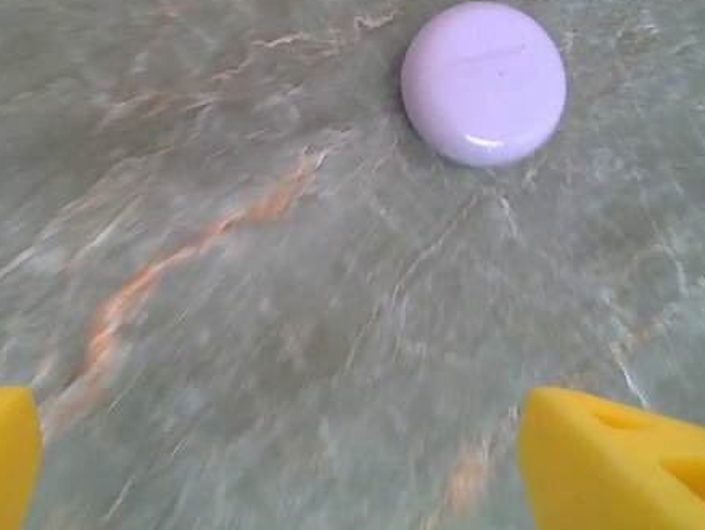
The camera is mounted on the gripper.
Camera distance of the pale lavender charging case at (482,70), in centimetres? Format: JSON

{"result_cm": 18.2}

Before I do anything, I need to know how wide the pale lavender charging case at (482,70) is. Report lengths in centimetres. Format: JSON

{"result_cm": 4.8}

